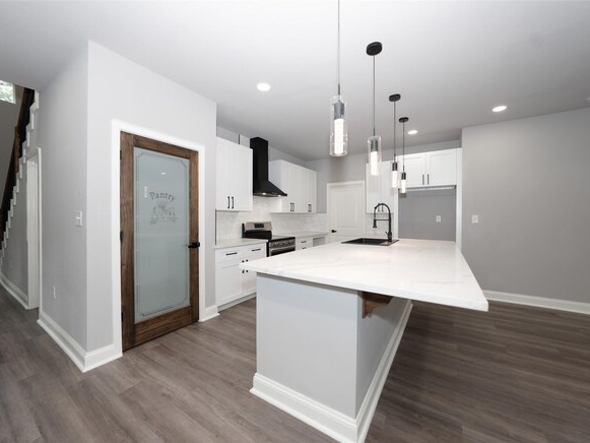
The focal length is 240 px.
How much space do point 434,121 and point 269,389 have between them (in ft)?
12.8

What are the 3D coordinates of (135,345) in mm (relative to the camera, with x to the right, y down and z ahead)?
(-1520, 1191, 2365)

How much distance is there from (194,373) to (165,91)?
2.66m

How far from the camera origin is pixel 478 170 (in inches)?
142

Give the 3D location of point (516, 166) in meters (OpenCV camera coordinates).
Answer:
(3.27, -0.82, 3.39)

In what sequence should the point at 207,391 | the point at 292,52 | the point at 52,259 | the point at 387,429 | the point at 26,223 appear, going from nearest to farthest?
the point at 387,429, the point at 207,391, the point at 292,52, the point at 52,259, the point at 26,223

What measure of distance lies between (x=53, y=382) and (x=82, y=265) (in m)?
0.87

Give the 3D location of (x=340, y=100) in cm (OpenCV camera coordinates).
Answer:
(28, -74, 145)

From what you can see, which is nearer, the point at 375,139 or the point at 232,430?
the point at 232,430

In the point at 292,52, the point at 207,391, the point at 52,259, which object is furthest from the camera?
the point at 52,259

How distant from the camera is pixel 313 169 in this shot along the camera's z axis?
19.4 feet

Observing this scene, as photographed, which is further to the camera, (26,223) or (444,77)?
(26,223)

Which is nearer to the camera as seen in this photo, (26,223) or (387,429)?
(387,429)

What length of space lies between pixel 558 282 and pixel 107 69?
5.78 metres

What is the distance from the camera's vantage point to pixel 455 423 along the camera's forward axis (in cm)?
144

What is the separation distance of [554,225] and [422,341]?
273cm

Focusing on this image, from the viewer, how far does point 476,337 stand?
8.06 ft

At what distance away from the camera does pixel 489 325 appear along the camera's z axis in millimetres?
2718

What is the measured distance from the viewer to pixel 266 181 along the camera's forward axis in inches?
170

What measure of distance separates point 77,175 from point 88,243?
24.2 inches

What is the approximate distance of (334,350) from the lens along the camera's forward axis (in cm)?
141

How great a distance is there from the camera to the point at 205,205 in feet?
9.60

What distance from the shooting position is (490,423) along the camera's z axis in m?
1.43
